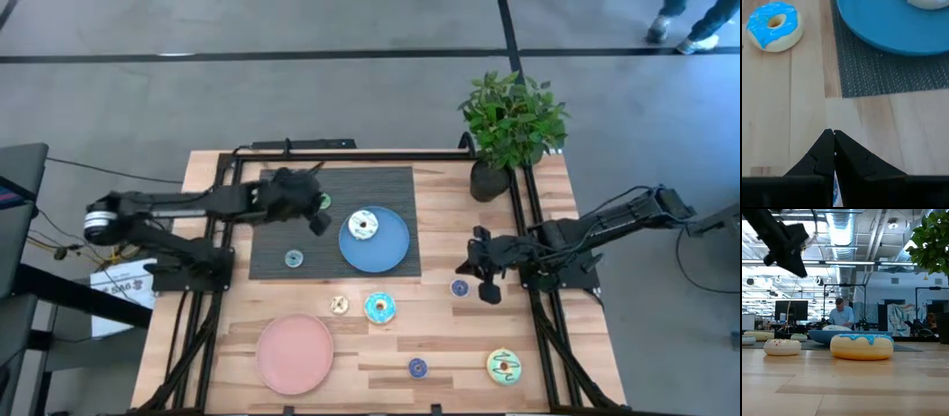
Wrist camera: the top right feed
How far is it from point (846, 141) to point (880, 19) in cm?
24.7

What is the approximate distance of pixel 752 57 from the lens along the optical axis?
256 mm

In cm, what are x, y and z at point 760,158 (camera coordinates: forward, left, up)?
(19.7, 9.6, -6.2)

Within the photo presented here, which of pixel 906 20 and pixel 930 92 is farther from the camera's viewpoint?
pixel 906 20

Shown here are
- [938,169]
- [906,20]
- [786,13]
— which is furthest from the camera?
[906,20]

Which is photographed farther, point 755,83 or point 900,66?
point 900,66

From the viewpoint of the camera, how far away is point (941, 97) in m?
0.24

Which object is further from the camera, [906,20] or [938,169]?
[906,20]

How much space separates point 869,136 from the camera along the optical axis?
0.22m

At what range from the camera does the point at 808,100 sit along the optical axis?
23.1cm

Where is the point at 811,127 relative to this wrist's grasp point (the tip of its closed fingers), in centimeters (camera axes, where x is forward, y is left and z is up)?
(10.8, 3.3, -0.9)

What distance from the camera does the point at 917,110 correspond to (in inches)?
9.24

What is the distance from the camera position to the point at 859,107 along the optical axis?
0.761 ft

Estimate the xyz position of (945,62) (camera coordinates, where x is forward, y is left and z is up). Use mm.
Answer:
(265, -127, 53)

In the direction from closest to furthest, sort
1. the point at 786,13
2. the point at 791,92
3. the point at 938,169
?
the point at 938,169, the point at 791,92, the point at 786,13

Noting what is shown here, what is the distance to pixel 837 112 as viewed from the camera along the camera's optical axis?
0.23 meters

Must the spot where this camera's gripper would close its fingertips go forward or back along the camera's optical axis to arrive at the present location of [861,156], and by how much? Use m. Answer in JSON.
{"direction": "back", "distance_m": 0.036}

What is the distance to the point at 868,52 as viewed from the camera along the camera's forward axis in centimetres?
26.8

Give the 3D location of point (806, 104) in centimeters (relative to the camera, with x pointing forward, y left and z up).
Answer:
(22.9, 4.9, -0.2)

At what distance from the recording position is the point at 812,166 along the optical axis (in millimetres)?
63

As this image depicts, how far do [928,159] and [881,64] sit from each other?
4.99 inches

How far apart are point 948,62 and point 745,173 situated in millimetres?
284

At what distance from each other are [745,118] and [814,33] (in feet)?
0.52

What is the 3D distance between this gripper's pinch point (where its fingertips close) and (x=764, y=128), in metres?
0.14

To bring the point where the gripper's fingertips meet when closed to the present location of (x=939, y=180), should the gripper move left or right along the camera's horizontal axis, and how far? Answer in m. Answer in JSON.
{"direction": "right", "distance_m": 0.025}

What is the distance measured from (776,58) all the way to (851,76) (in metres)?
0.11

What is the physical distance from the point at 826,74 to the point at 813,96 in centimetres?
3.7
